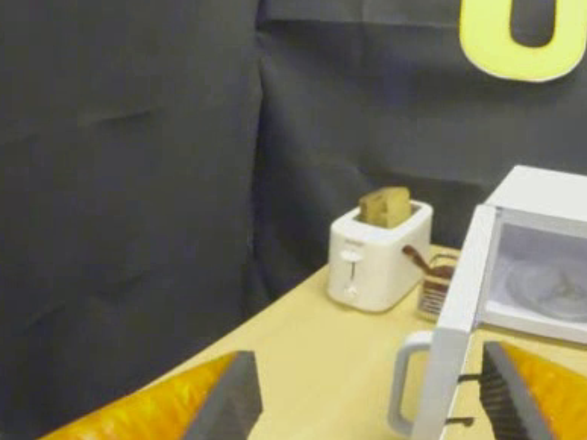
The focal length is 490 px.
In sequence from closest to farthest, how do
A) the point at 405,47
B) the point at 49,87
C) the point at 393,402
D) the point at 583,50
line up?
the point at 393,402 < the point at 49,87 < the point at 583,50 < the point at 405,47

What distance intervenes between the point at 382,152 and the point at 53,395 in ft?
3.292

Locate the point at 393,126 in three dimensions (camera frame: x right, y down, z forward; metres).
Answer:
(0.241, -0.254, 1.128)

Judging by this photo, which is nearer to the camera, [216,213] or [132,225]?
[132,225]

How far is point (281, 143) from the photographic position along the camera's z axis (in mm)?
1256

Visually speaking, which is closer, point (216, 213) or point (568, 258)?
point (568, 258)

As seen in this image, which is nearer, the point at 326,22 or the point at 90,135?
the point at 90,135

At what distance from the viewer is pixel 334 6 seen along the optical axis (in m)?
1.082

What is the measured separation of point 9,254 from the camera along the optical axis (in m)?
0.761

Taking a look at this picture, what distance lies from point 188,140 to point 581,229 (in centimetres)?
81.7

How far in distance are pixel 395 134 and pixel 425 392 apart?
82.5 cm

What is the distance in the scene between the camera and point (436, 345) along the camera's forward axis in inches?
16.37

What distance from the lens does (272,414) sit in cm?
60.4

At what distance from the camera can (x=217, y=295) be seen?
124.6 centimetres

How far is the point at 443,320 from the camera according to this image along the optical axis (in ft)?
1.370

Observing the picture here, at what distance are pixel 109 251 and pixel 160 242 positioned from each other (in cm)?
13.5

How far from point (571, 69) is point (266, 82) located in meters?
0.763

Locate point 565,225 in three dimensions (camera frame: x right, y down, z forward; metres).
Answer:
(0.393, 0.022, 0.629)

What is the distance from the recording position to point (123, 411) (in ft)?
0.366

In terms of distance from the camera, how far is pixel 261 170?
1306mm

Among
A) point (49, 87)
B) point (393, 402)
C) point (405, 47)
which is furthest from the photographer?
point (405, 47)

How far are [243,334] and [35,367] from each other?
457 mm

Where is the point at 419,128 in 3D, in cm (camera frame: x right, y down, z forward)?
(29.9, -24.6, 110.4)
